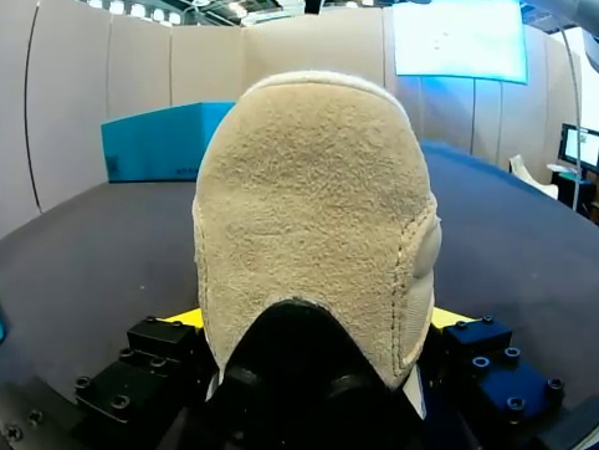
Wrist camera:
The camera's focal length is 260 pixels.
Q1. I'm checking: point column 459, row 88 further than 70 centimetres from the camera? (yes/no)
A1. yes

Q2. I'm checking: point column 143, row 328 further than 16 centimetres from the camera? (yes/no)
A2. no

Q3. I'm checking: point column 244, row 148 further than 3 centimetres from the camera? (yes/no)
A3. yes

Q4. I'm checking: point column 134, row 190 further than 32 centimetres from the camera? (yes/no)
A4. yes

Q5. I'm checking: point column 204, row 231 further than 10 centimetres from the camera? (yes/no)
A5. no

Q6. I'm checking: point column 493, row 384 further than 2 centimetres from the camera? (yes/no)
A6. yes

